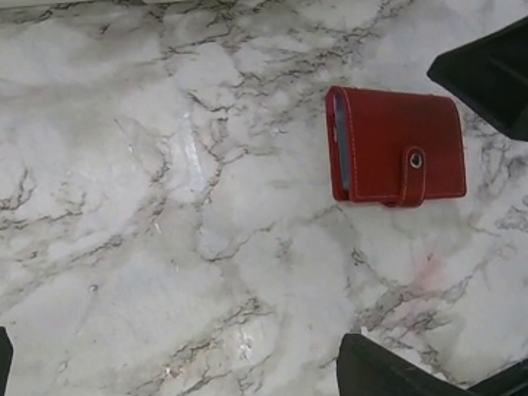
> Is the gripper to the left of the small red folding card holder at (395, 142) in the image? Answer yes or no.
yes
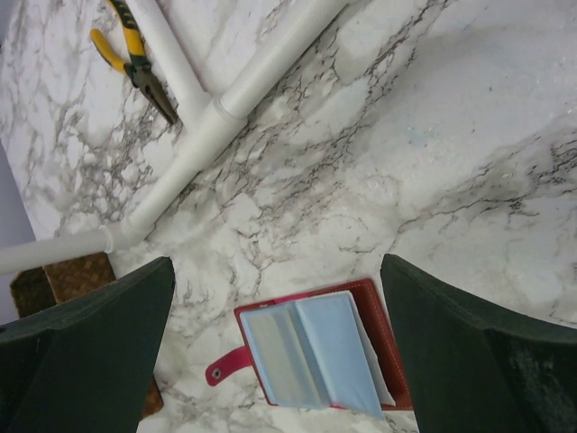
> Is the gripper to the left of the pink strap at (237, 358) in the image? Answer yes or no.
no
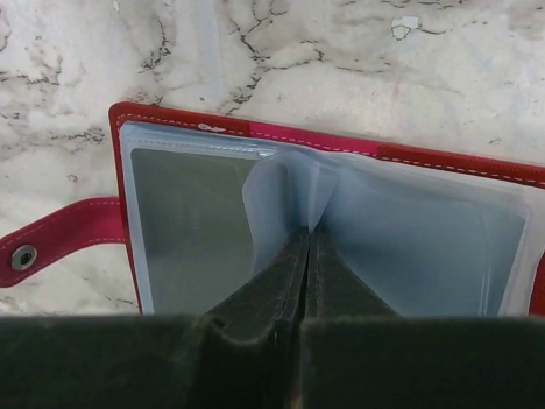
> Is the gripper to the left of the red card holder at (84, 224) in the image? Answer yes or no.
no
